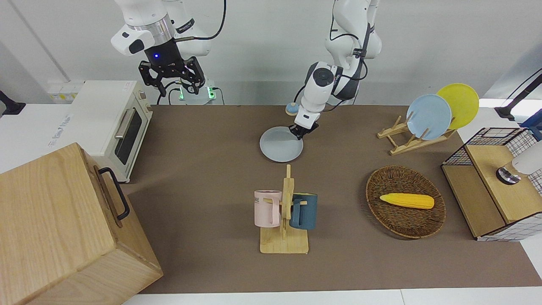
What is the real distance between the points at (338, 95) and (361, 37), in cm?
19.7
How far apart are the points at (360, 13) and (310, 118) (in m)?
0.367
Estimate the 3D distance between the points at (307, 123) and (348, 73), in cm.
21.7
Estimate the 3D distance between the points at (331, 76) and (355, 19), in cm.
20.4
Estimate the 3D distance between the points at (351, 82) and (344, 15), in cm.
21.4
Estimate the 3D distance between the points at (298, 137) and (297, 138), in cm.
0.5
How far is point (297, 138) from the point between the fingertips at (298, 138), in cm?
2.0
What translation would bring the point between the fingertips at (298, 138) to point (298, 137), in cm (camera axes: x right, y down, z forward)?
-0.4, -0.2, -2.2
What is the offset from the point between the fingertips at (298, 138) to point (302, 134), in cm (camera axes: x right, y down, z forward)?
1.1, -1.4, -3.4
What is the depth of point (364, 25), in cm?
84.2
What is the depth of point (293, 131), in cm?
104.2
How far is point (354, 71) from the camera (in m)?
0.885
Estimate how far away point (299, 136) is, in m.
1.100
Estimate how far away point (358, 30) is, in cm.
84.6
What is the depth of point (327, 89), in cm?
83.0
